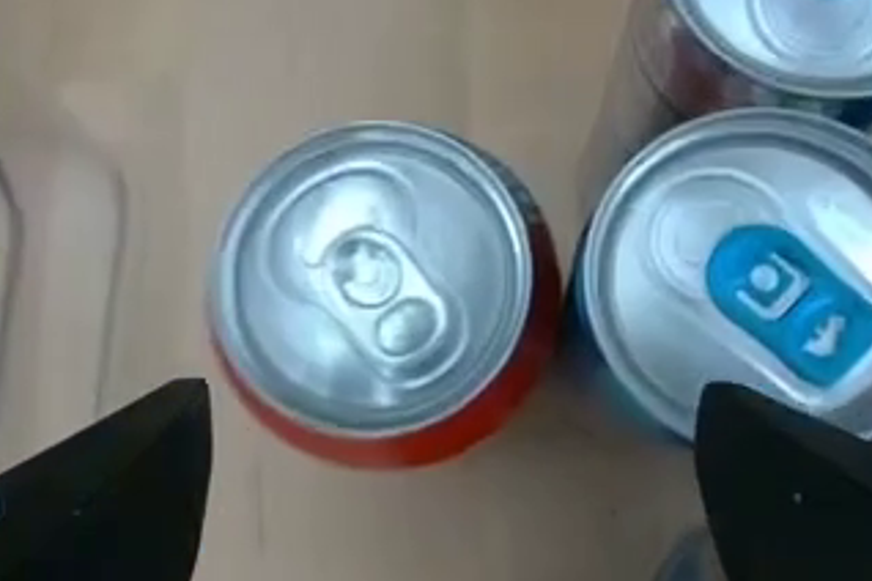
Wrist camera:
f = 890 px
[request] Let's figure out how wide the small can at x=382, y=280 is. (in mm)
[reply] About 58 mm
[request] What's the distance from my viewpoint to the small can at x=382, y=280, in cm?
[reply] About 14.6 cm
